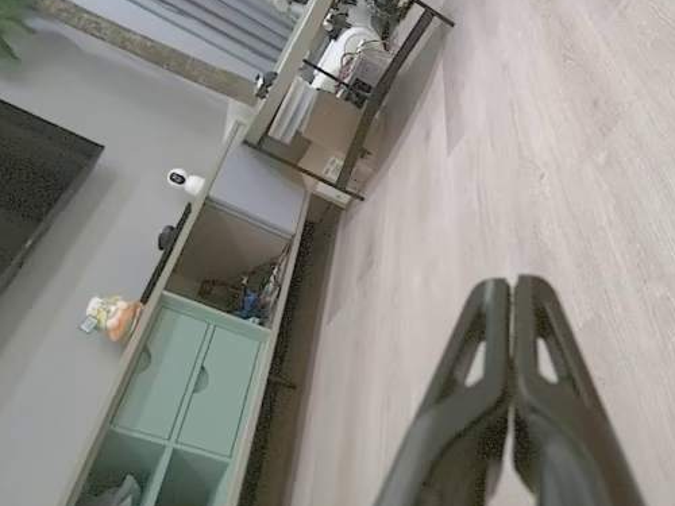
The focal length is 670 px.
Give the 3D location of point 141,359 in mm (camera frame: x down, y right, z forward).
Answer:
(267, -478, 1929)

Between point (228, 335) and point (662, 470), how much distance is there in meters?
1.538

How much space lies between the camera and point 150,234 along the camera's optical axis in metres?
2.700

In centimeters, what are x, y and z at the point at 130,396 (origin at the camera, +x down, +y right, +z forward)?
(34.3, -48.1, 185.3)

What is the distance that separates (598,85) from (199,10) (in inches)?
123.07

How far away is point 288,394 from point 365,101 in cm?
120.4

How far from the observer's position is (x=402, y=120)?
2.443 meters

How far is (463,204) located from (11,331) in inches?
55.94

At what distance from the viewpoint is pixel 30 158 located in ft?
8.559

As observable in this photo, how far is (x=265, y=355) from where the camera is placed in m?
2.108

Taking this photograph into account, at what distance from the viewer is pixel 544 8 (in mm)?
1557

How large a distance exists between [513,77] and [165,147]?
1844mm

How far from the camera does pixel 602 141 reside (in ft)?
3.444

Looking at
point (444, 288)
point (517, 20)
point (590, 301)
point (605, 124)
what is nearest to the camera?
point (590, 301)

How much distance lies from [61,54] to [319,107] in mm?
1256

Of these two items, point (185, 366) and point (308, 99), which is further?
point (308, 99)

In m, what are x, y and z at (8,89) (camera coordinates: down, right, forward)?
(-0.634, -1.222, 2.903)

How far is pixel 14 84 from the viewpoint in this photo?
293.6 cm

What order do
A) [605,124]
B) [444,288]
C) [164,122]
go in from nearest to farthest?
[605,124] < [444,288] < [164,122]

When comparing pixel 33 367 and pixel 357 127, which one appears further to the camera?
pixel 357 127

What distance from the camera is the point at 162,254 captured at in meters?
2.633

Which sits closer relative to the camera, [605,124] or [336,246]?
[605,124]

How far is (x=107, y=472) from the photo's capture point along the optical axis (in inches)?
73.33
